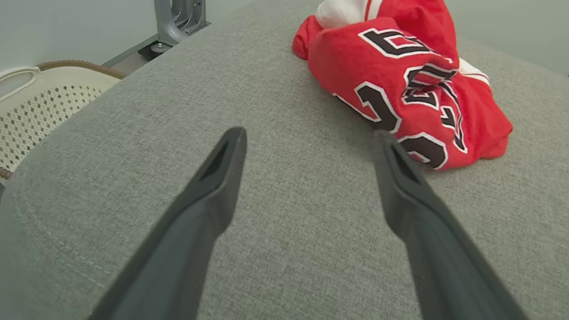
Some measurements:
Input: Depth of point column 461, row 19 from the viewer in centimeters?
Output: 56.0 centimeters
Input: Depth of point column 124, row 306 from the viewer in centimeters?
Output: 6.3 centimeters
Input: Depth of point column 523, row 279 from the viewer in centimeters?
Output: 19.2 centimeters
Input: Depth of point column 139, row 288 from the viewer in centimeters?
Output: 6.5 centimeters
